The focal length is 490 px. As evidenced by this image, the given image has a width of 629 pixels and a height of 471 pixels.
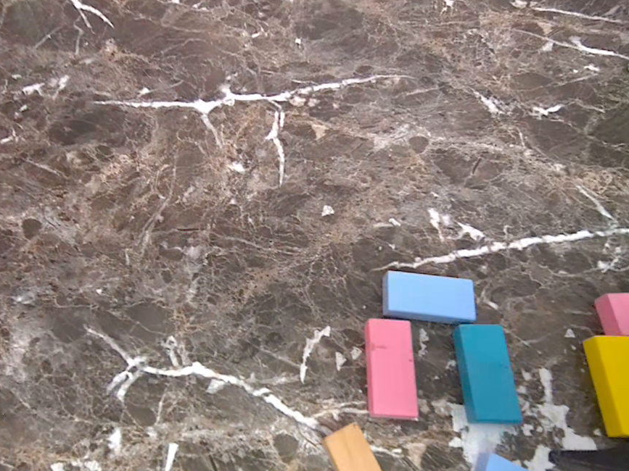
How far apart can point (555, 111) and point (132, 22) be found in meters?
0.401

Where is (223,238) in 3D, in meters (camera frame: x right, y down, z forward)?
(-0.074, 0.003, 0.377)

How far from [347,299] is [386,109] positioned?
17.5 cm

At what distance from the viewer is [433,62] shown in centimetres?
48.2

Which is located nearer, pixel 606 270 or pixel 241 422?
pixel 241 422

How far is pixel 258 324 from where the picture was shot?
353mm

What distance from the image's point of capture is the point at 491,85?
1.569 ft

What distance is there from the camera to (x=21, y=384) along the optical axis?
1.016 feet

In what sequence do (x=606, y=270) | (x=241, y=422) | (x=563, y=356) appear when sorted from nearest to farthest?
(x=241, y=422) < (x=563, y=356) < (x=606, y=270)

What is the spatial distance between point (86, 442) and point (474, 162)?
1.196ft

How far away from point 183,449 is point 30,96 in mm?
323

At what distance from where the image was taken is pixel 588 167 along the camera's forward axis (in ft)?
1.481

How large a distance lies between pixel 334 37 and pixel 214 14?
122 mm

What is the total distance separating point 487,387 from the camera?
0.344 m

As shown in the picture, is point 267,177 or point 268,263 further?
point 267,177

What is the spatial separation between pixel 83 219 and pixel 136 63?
161 mm

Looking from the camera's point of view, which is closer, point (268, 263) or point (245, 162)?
point (268, 263)

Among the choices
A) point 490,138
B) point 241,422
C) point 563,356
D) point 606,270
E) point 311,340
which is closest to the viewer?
point 241,422

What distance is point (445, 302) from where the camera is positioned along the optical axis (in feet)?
1.196

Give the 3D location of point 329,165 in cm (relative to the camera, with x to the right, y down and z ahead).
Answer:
(0.9, -5.5, 42.0)

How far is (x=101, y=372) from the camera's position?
12.67 inches

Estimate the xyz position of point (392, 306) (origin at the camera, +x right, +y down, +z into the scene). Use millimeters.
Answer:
(51, 48, 358)

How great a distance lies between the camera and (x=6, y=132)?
39.0 centimetres
